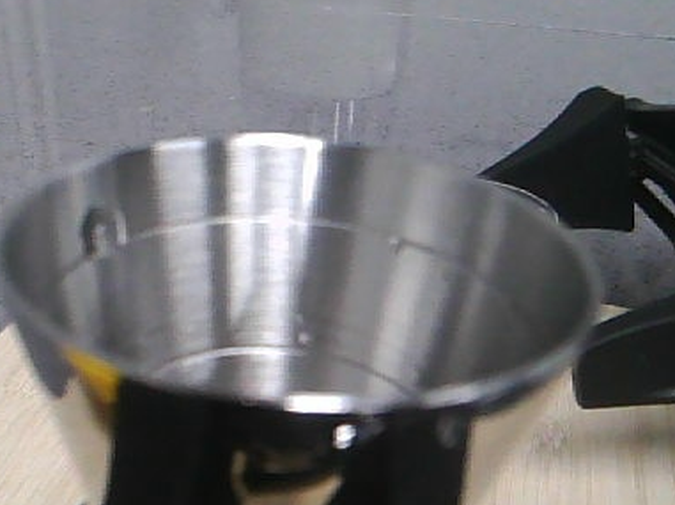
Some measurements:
What depth does the camera see the spot at 473,326 at?
Answer:
10.8cm.
need distance the spot at 468,27 to the jigger at 296,286
Answer:
67.3cm.
The spot at 635,303 and the spot at 413,364: which of them is farther from the lens?
Answer:
The spot at 635,303.
